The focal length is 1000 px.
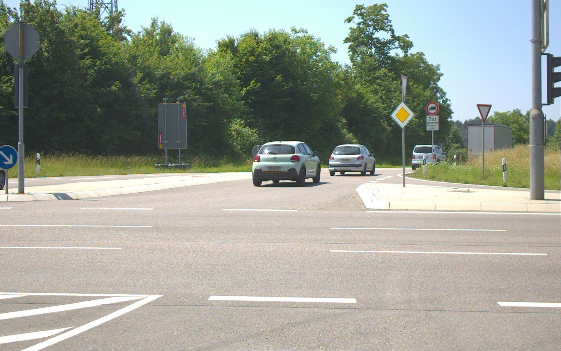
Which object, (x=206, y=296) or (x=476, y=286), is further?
(x=476, y=286)

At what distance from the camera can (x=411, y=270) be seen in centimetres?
1262

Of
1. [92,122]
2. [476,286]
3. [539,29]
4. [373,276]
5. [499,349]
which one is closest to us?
[499,349]

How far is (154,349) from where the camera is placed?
7709 mm

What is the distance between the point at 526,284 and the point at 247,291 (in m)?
3.29

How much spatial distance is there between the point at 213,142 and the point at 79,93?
54.1ft

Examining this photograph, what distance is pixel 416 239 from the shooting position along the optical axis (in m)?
16.4

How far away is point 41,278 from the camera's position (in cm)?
1168

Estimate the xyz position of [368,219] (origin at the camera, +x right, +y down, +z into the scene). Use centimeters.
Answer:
(177, 93, 1974)

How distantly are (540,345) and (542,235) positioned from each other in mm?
9201

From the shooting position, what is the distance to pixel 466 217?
67.0 feet

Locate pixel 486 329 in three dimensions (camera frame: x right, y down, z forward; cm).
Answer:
(185, 139, 891)

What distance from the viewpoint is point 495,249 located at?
15.0 metres

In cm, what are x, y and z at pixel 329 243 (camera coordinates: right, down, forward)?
(79, 111, 1560)

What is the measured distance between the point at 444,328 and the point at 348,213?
12.2 metres

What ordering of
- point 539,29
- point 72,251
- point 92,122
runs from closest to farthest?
point 72,251 → point 539,29 → point 92,122

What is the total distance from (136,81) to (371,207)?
44.1 meters

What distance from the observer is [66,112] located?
58981 millimetres

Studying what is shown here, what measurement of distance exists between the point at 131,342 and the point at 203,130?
2546 inches

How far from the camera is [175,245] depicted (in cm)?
1513

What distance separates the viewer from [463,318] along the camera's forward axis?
9346 mm

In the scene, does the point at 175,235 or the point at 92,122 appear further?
the point at 92,122
